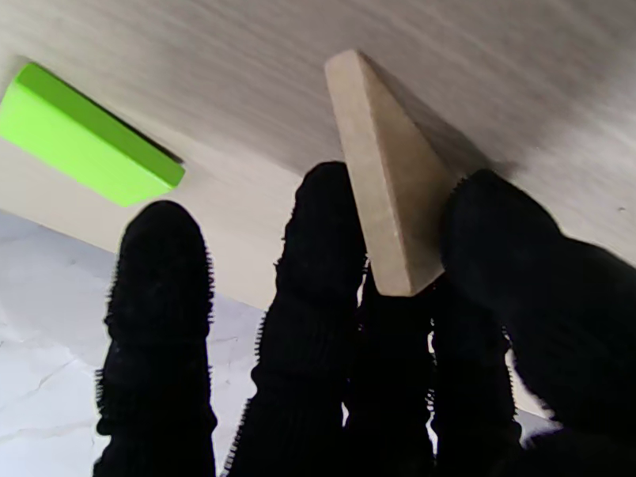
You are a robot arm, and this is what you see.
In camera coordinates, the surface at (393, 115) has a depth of 8.2 centimetres.
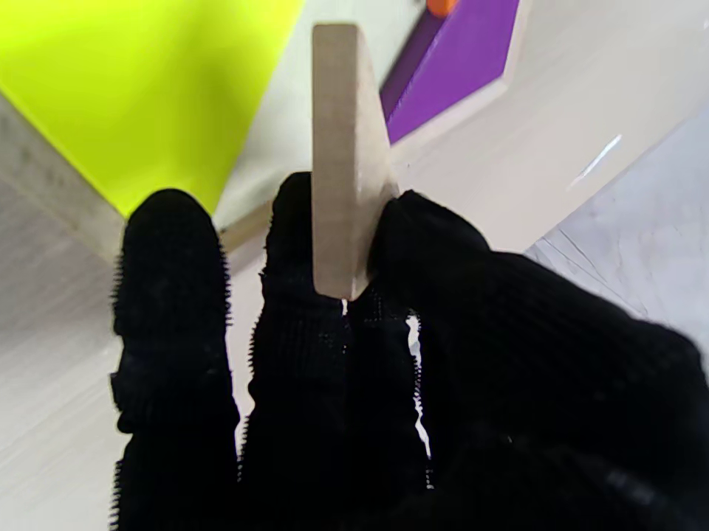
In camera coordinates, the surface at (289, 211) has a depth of 9.3 centimetres.
